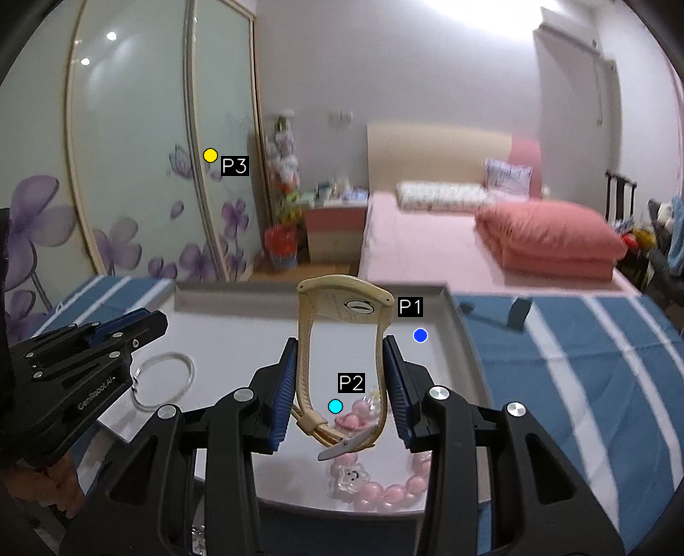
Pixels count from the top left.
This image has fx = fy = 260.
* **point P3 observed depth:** 131 centimetres
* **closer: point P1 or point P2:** point P2
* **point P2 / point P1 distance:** 11 centimetres
